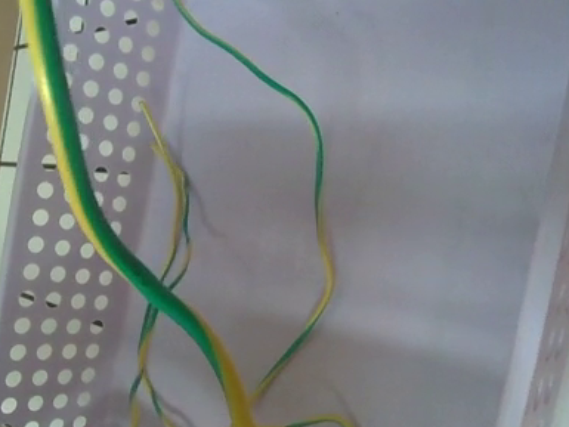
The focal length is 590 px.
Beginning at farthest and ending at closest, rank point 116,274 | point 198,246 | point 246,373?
point 116,274, point 198,246, point 246,373

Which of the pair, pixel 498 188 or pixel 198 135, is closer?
pixel 498 188

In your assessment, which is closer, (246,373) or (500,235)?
(500,235)

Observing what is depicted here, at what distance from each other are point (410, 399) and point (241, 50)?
195 mm

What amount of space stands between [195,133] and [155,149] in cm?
3.2

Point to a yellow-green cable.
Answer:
(95,219)

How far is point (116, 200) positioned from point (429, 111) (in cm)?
18.2

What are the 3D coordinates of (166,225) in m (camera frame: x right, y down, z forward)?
(-0.069, 0.007, 0.334)

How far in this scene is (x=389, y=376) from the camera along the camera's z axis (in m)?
0.240

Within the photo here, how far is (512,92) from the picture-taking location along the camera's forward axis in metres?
0.228

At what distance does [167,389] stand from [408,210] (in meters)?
0.168

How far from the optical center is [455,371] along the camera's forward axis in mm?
224

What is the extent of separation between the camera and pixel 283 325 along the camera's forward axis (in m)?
0.275

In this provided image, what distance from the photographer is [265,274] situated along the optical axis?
286 millimetres

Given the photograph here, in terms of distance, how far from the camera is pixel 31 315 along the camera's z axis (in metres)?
0.300

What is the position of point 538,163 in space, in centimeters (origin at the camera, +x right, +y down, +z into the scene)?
(9.1, -1.8, 21.9)

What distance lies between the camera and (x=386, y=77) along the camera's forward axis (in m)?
0.260

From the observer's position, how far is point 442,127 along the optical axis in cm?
24.2
